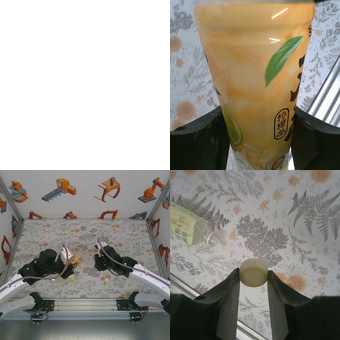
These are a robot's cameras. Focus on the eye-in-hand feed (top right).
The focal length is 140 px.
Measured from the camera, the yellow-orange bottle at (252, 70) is 0.06 m away.
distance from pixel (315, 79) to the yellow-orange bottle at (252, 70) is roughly 0.33 m
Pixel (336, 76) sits 0.36 m from the camera.
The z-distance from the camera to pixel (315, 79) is 0.36 m.
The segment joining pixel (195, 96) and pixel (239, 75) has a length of 0.31 m.
